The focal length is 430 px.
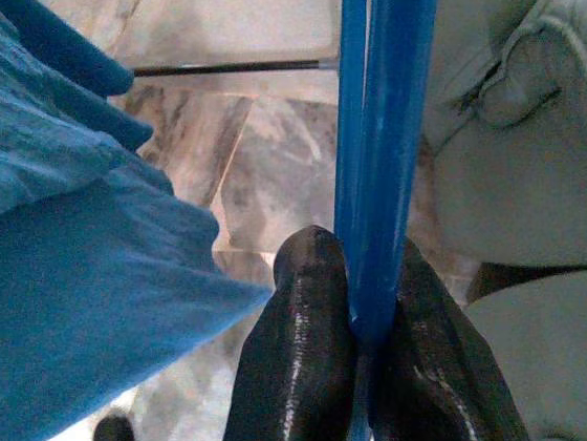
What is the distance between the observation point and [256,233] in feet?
2.636

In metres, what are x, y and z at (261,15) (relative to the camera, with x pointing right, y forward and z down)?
(-0.064, 0.855, -0.414)

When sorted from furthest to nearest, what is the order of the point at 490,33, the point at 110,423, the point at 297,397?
the point at 110,423, the point at 490,33, the point at 297,397

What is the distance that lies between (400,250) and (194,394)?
73.4cm

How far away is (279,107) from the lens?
0.840 metres

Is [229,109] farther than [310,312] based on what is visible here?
Yes

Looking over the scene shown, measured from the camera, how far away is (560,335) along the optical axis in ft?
1.190

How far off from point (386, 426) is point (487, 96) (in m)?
0.386

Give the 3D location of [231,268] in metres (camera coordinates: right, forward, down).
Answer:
(-0.117, 0.800, 0.090)

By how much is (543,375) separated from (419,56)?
1.442 ft

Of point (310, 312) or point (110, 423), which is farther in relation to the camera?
point (110, 423)

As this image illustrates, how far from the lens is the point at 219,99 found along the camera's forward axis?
855 mm

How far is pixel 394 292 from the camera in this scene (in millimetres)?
62

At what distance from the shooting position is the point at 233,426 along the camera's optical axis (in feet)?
0.179

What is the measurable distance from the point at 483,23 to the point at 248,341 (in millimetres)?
387

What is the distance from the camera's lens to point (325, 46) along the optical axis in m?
0.843

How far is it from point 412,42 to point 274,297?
1.67 inches

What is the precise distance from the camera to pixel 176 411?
70.6 centimetres

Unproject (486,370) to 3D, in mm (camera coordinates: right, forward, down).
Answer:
(28, 58, 21)

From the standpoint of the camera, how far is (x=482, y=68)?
1.207ft

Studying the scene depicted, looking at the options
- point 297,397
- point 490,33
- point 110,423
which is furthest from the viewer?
point 110,423

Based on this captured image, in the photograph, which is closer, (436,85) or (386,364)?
(386,364)

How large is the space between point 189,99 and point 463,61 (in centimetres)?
60.4
